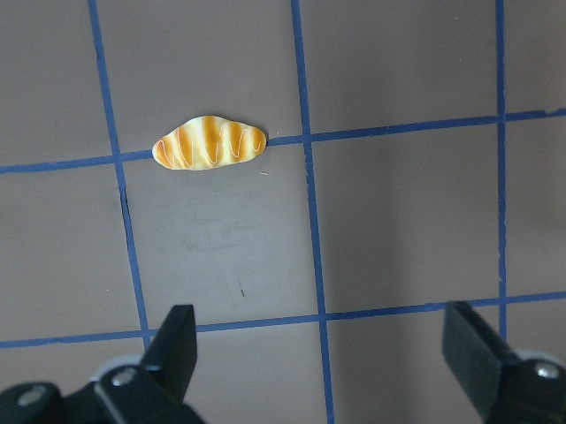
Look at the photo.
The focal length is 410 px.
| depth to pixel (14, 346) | 56.9 cm |
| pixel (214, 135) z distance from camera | 49.2 cm |
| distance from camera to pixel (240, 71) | 50.3 cm |
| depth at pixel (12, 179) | 52.9 cm |
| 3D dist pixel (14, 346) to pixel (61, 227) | 18.8 cm |
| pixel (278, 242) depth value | 54.0 cm |
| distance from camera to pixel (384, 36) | 49.5 cm |
